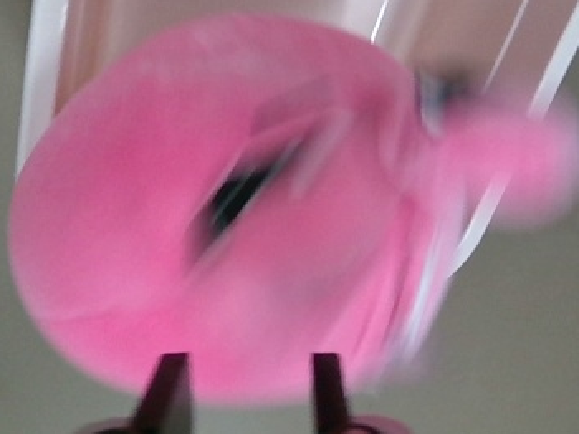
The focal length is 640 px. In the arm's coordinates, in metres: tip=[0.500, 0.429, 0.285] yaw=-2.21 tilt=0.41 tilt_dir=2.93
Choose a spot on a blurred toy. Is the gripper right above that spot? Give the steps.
Blurred toy: at (239, 217)
Going straight down, the gripper lands at: (246, 368)
Gap right in the image ≈ 0.002 m
Gap up in the image ≈ 0.025 m
Image right, in the arm's axes = (cos(yaw), sin(yaw)) = (cos(-2.21), sin(-2.21)) = (-0.597, -0.803)
Image up, in the arm's axes = (-sin(yaw), cos(yaw)) = (0.803, -0.597)
Move = gap right · image right + gap up · image up = 0.002 · (-0.597, -0.803) + 0.025 · (0.803, -0.597) = (0.019, -0.017) m
New position = tip + move = (0.500, 0.429) + (0.019, -0.017) = (0.519, 0.412) m
Distance to move = √(0.019² + (-0.017)²) = 0.025 m
Lined up (within 0.02 m)? 0.025 ≥ 0.02, so no
